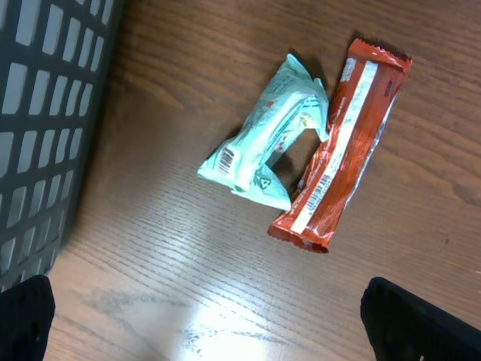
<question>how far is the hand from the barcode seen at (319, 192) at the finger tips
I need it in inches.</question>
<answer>7.5 inches</answer>
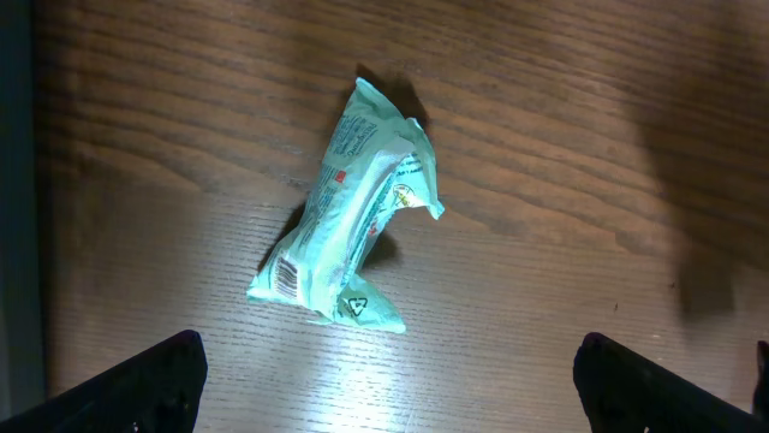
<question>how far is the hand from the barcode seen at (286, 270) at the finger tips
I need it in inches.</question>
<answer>3.9 inches</answer>
